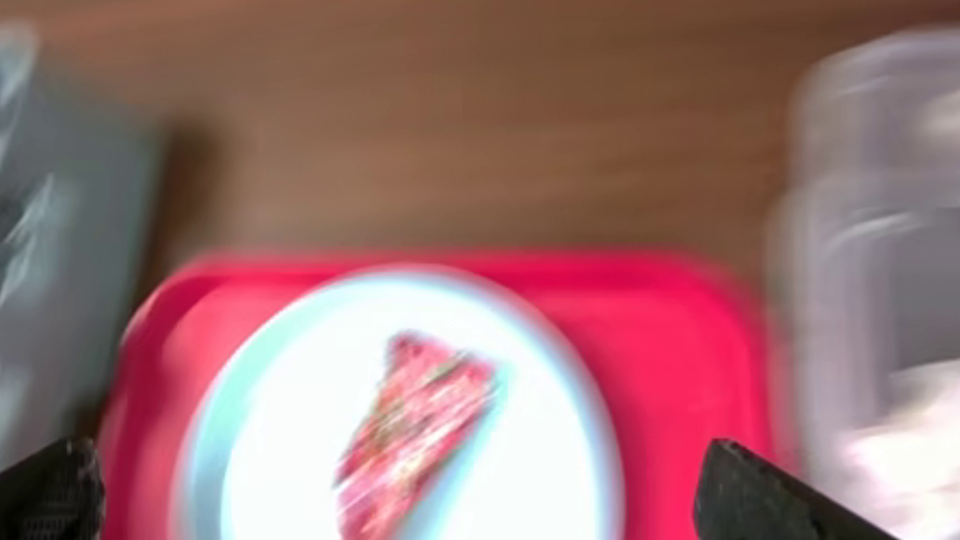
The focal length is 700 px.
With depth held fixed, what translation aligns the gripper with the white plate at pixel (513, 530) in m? It needs 0.045 m to the right and 0.158 m down.
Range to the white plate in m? About 0.277 m.
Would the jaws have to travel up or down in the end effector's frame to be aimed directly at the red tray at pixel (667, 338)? In the gripper's frame, pointing straight at the red tray at pixel (667, 338) requires the gripper to move down.
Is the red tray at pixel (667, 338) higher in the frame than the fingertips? Yes.
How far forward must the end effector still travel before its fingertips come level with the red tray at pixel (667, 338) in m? 0.172 m.
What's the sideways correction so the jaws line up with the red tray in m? I'd say 0.110 m to the right.
